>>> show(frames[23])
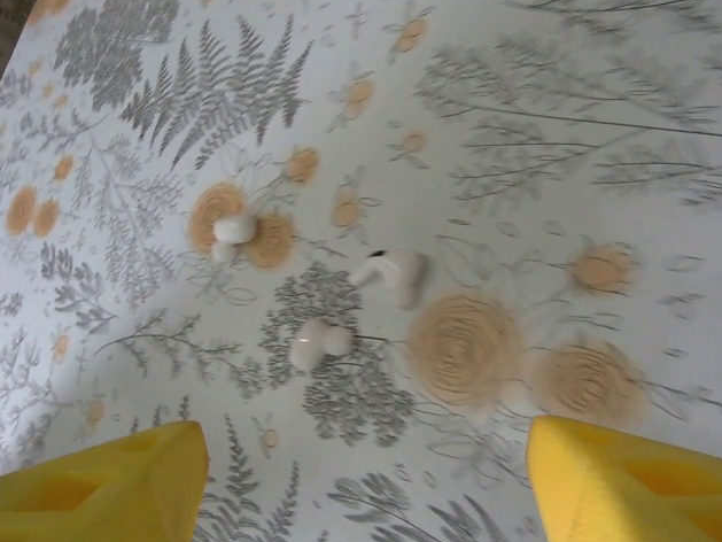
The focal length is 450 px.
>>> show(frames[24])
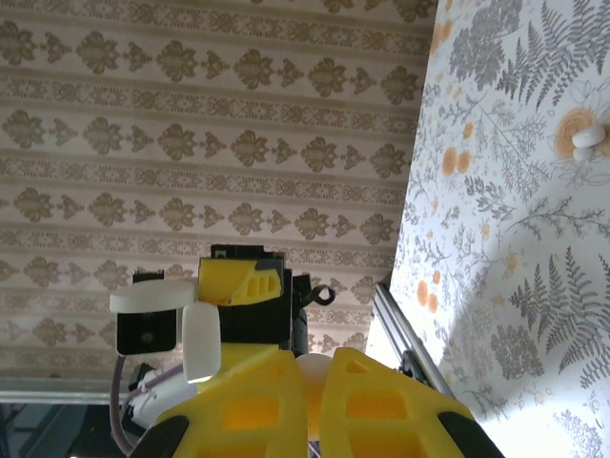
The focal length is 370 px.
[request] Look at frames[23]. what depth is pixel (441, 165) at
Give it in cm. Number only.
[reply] 18.3
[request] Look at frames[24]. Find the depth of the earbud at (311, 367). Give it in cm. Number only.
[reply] 8.0
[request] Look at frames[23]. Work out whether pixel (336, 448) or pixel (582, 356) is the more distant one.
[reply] pixel (336, 448)
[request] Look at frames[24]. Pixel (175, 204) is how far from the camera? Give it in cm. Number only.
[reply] 73.6
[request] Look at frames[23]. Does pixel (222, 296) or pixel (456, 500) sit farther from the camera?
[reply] pixel (222, 296)
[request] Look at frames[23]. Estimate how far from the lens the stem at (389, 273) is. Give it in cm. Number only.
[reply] 17.2
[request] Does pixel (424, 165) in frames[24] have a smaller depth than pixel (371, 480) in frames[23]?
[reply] no
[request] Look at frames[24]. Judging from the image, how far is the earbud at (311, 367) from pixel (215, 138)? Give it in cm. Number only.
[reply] 67.8
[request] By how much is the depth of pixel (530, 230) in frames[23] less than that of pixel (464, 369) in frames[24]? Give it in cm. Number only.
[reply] 27.7
